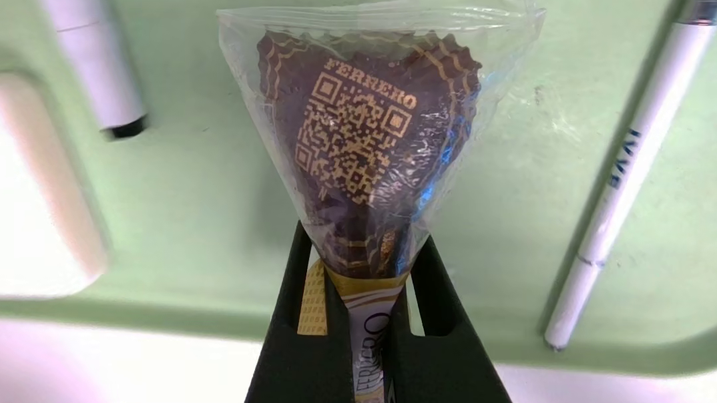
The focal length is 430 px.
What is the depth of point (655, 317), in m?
0.181
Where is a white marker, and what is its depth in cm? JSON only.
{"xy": [694, 27], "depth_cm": 12.3}
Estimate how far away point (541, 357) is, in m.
0.192
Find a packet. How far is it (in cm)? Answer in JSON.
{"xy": [374, 79], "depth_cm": 7.4}
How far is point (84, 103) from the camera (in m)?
0.161
